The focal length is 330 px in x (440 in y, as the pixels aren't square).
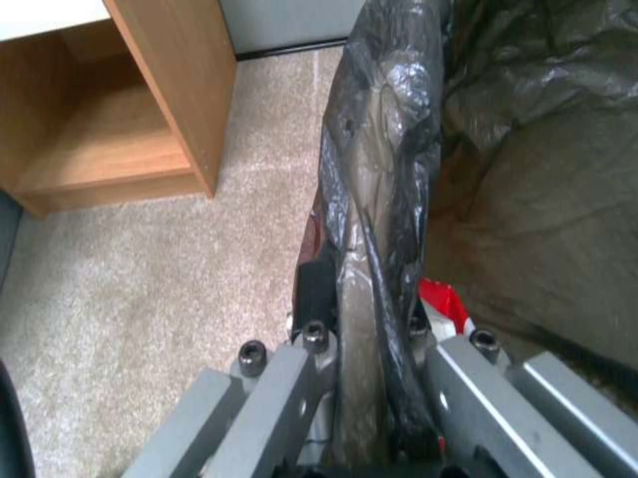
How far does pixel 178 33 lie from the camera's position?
1.782 ft

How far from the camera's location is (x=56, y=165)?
66.0 cm

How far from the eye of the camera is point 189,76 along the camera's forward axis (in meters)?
0.576

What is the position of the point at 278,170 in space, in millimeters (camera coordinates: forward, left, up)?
(665, 85, 112)

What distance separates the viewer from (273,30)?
2.542 feet

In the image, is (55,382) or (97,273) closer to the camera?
(55,382)

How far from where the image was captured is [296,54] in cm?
80.2

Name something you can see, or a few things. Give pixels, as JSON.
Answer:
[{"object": "red packet", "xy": [447, 301]}]

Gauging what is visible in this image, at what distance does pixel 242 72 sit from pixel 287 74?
0.381ft

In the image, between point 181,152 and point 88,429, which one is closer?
point 88,429

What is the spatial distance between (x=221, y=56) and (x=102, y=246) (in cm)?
38.8

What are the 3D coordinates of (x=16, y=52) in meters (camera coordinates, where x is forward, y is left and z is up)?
(0.666, 0.628, 0.298)

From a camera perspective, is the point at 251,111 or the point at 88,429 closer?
the point at 88,429

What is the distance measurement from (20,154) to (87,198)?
0.146m

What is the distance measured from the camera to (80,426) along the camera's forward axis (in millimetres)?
504

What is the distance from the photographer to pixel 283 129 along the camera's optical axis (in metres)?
0.709

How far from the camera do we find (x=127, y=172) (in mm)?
626

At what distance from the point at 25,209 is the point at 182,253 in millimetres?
403
